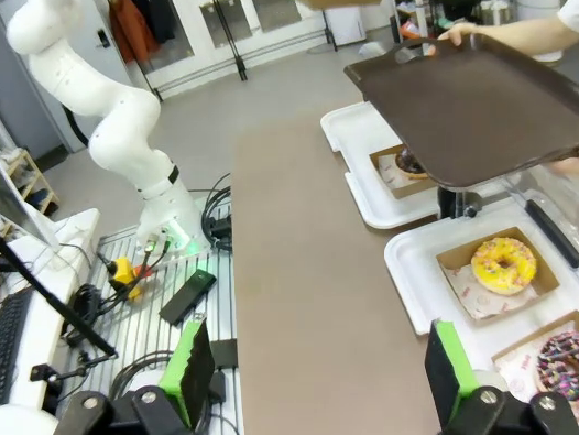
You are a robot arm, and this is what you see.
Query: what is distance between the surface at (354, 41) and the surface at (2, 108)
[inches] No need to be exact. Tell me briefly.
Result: They're about 153 inches apart.
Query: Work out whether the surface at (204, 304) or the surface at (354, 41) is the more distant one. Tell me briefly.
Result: The surface at (354, 41), by depth.
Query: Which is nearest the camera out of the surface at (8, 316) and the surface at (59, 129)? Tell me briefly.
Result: Going with the surface at (8, 316).
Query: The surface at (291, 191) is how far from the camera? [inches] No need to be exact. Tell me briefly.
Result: Approximately 33 inches.
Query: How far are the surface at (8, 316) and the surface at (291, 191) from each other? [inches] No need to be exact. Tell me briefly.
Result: About 34 inches apart.
